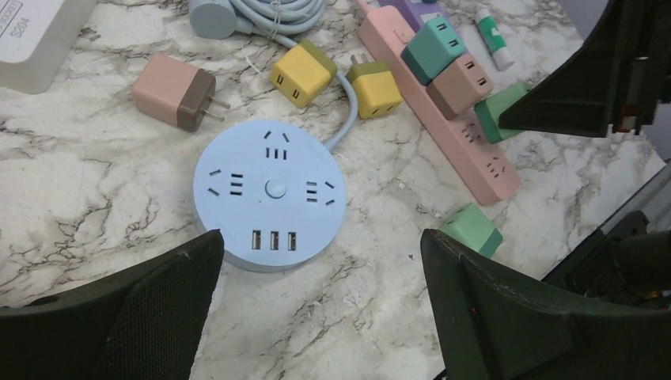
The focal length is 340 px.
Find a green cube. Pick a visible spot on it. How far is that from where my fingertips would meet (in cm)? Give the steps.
Where the fingertips would meet: at (321, 237), depth ≈ 14.9 cm
Green cube: at (469, 227), depth ≈ 30.2 cm
Ahead = object depth − fingertip depth = 30.2 − 14.9 = 15.3 cm
Right of the fingertips ≈ 12.3 cm
Down from the fingertips ≈ 1.1 cm
Straight-line distance = √(ahead² + right² + down²) = √(15.3² + 12.3² + 1.1²) = 19.7 cm
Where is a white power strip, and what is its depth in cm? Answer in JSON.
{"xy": [40, 23], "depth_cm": 21.1}
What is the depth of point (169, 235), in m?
0.23
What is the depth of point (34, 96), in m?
0.22
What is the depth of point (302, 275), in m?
0.26
